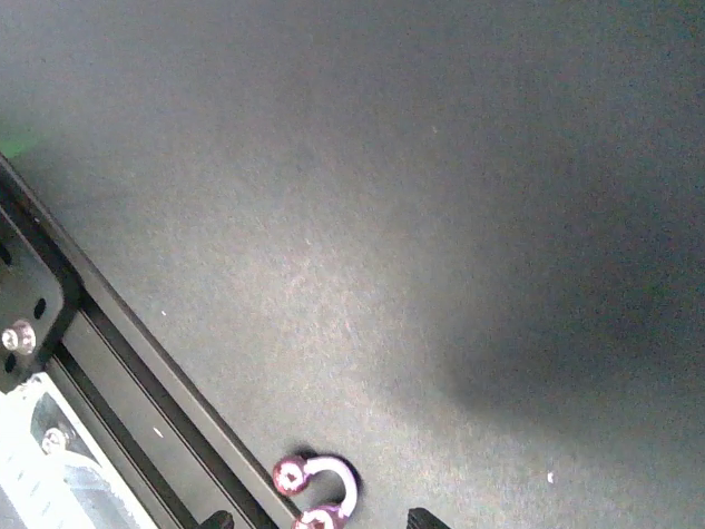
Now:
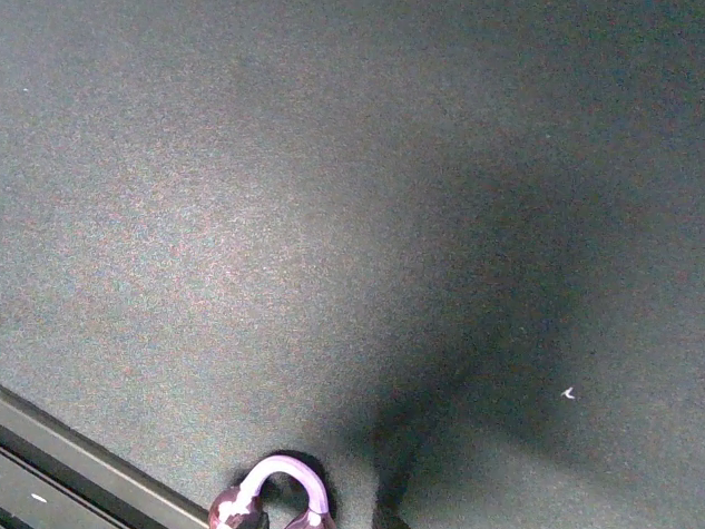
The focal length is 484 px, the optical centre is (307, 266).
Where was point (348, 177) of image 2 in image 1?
[436, 292]
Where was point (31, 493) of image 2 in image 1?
[153, 426]
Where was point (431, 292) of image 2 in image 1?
[467, 378]
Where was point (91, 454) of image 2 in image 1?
[205, 411]
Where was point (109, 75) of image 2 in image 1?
[310, 184]
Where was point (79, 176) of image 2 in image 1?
[268, 234]
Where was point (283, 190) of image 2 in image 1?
[394, 286]
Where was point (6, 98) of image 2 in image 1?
[240, 174]
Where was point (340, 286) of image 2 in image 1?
[410, 356]
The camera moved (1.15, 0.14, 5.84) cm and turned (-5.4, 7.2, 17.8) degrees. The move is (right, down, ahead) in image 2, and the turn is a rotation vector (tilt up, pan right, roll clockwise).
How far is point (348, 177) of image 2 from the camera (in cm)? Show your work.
Match in image 1: (436, 292)
Lens distortion: small
With the camera's turn undone = (436, 292) rotated by (5.4, -7.2, -17.8) degrees = (369, 216)
Parallax in y = 216 - 177 = 39 px
Pixels from centre = 216 - 266 = -50 px
Depth = (focal length * move down - pixels from centre * move ahead) / parallax = (484 * 0.14 - (-50) * 5.84) / 39 = (67.76 - (-292)) / 39 = 359.76 / 39 = 9.2 cm
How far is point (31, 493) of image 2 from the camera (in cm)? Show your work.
Match in image 1: (153, 426)
Lens distortion: small
With the camera's turn undone = (153, 426) rotated by (5.4, -7.2, -17.8) degrees = (141, 432)
Parallax in x = 141 - 31 = 110 px
Pixels from centre = 141 - 307 = -166 px
Depth = (focal length * move right - pixels from centre * move ahead) / parallax = (484 * 1.15 - (-166) * 5.84) / 110 = (556.6 - (-969.44)) / 110 = 1526.04 / 110 = 13.9 cm
